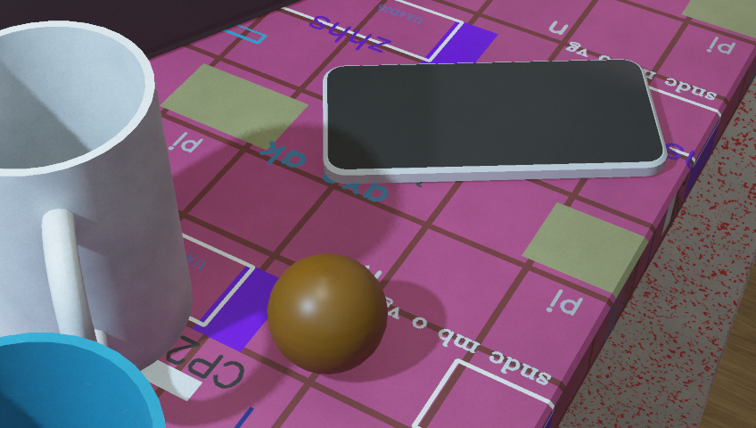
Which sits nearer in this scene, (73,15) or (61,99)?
(61,99)

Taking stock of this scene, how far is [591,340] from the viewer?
1.498 ft

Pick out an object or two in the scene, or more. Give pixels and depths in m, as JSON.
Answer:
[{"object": "ball", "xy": [327, 313], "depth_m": 0.415}]

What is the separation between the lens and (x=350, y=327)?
1.366ft

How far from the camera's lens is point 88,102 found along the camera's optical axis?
0.44 metres

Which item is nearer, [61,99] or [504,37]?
[61,99]

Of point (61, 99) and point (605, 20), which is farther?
point (605, 20)

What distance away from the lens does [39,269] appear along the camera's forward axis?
39.4cm

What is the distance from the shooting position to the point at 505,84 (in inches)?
21.29

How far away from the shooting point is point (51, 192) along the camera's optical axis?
14.54 inches

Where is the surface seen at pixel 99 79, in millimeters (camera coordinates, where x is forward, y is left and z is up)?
(426, 97, 47)

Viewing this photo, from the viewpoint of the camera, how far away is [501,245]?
486 mm

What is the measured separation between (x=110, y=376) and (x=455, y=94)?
0.26 metres

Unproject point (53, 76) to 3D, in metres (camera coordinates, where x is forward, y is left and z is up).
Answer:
(0.427, 0.113, 0.048)

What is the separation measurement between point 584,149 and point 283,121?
0.13m

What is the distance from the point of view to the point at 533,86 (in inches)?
21.25

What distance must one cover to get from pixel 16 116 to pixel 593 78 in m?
0.25

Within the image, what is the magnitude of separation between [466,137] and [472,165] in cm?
1.7
